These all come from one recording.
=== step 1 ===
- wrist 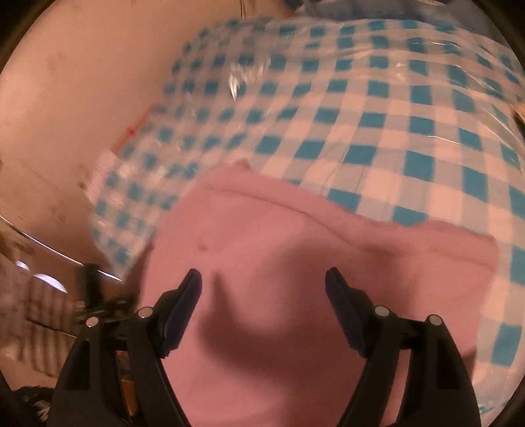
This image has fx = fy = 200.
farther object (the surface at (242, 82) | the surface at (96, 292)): The surface at (242, 82)
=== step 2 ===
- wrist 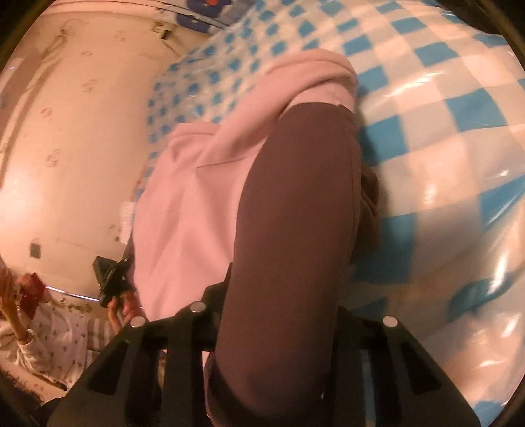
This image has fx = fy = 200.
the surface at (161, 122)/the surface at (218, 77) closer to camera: The surface at (218, 77)
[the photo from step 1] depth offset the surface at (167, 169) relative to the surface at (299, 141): 7 in
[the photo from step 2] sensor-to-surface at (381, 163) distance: 7 in
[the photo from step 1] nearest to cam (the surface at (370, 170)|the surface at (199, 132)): The surface at (370, 170)
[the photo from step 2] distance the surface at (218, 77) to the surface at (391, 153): 29 in
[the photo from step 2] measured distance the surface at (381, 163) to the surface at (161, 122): 38 in
